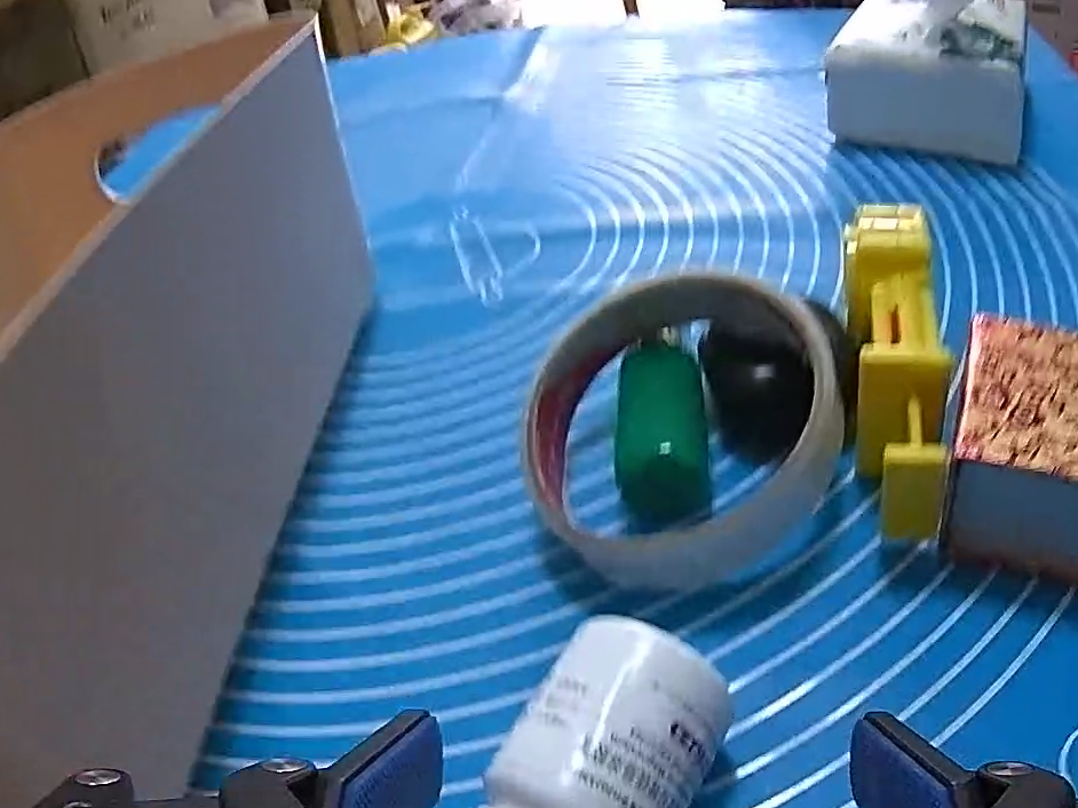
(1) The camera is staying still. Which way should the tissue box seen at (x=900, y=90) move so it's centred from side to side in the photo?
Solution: Left
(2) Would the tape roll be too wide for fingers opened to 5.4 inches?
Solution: No
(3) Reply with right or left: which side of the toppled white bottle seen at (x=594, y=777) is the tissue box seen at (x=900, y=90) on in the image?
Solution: Right
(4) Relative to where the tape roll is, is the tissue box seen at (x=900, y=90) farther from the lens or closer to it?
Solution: Farther
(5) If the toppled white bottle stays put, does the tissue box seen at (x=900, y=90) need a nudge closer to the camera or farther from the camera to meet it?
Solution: Closer
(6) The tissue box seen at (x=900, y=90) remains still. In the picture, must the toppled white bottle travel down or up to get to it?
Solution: Up
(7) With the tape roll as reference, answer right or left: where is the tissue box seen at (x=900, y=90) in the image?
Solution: Right
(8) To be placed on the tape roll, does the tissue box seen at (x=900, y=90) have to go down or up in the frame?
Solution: Down
